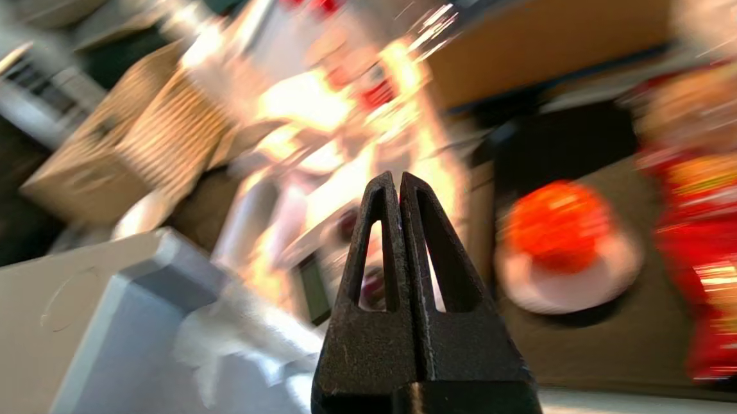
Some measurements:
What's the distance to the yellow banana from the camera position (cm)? Not in the image.
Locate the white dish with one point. <566, 281>
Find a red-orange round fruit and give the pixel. <557, 224>
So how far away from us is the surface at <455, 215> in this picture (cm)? 45.8 centimetres.
